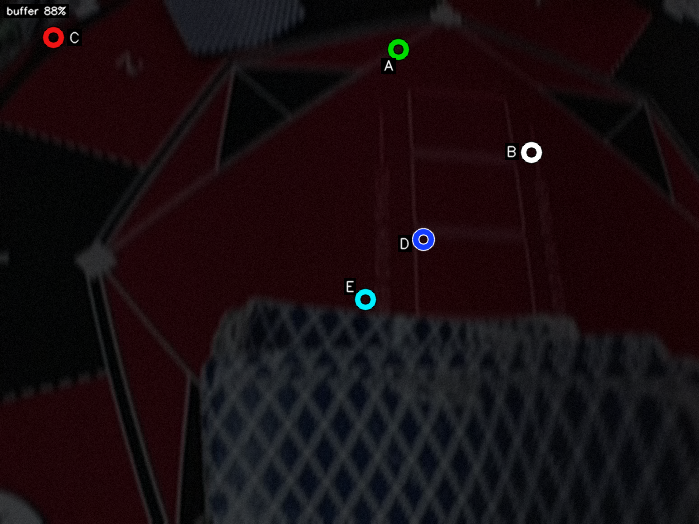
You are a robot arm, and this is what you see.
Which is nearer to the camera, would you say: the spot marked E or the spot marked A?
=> the spot marked E
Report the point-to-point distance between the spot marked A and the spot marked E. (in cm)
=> 13.1 centimeters
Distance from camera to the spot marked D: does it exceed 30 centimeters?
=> no
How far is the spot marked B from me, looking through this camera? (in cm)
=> 25.9 centimeters
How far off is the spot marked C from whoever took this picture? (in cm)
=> 27.7 centimeters
